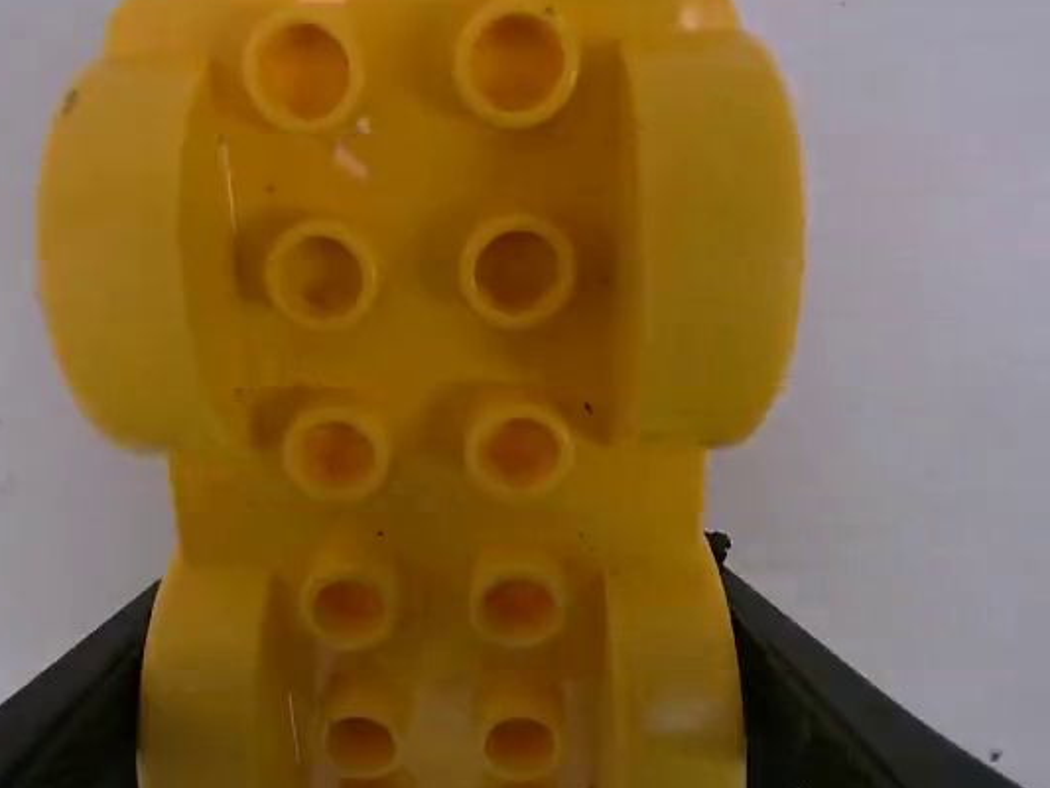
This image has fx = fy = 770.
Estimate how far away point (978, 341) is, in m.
0.11
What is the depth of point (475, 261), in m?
0.06
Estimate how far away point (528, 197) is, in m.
0.07
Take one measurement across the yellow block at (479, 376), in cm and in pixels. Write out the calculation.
Real size ≈ 5.6 cm
Opposite edges: (65, 376), (783, 376)
Size in pixels = 783 - 65 = 718 px
